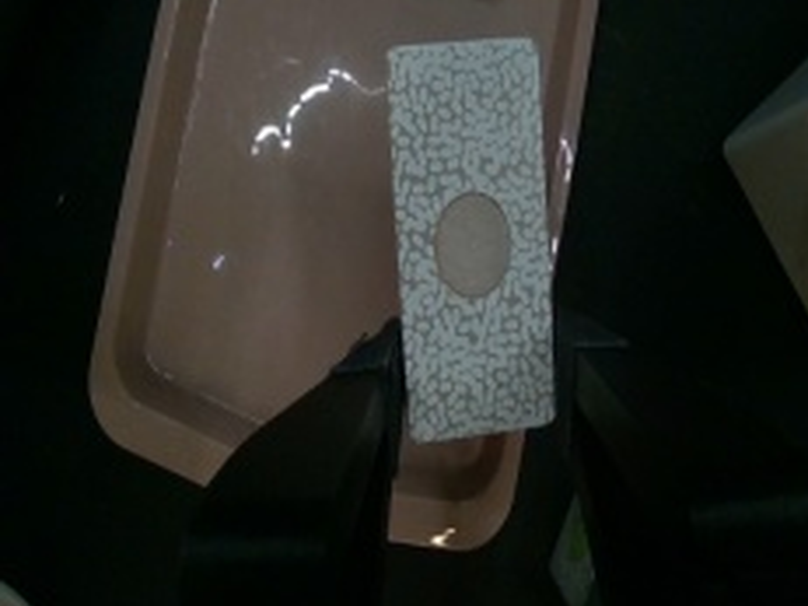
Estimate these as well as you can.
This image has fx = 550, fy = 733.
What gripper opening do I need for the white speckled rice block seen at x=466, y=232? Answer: 3.3 cm
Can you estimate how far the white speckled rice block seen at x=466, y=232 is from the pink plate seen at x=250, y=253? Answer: 11.5 cm
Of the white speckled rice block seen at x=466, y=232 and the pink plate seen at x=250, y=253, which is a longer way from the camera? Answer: the pink plate
